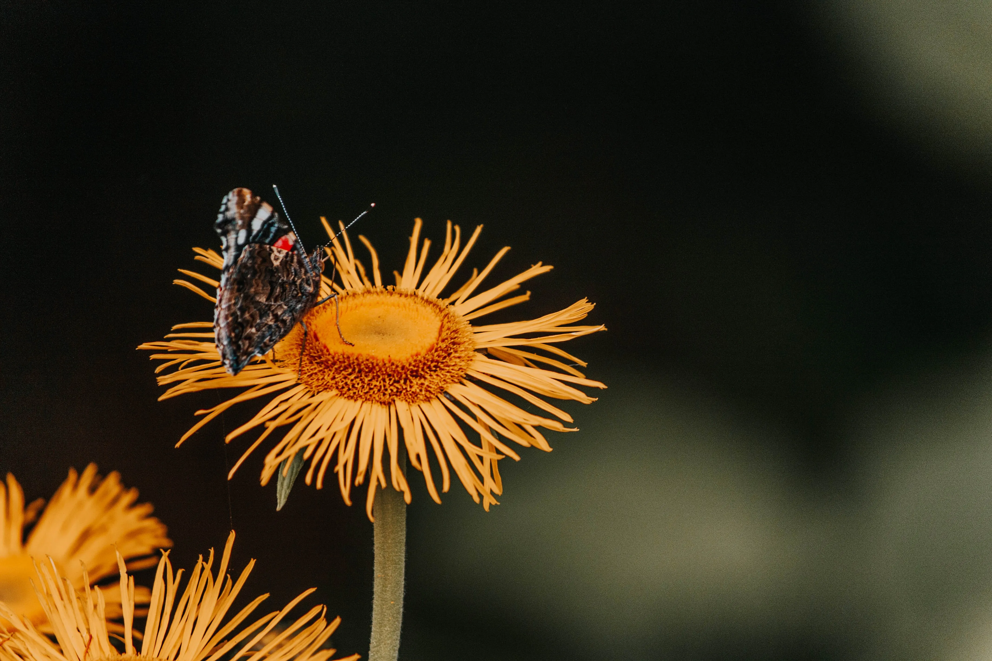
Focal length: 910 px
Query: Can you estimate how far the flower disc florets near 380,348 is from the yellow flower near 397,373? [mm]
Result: Close to 5 mm.
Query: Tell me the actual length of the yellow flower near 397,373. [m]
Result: around 0.071 m
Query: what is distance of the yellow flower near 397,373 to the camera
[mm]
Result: 142 mm.
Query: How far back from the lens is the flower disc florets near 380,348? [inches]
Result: It's about 5.7 in away.
